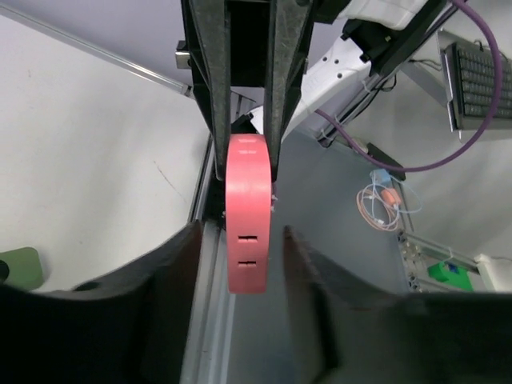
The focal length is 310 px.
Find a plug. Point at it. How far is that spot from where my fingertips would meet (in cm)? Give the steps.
Where the fingertips would meet: pixel (242, 231), depth ≈ 14.9 cm
Plug: pixel (246, 217), depth ≈ 12.7 cm
Forward = object depth − fingertip depth = 12.7 − 14.9 = -2.2 cm
Right of the fingertips ≈ 0.3 cm
Down from the fingertips ≈ -0.8 cm
Total distance = √(forward² + right² + down²) = √((-2.2)² + 0.3² + (-0.8)²) = 2.4 cm
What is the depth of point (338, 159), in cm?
85.1
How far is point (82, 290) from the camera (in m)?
0.07
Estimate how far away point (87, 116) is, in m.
0.55
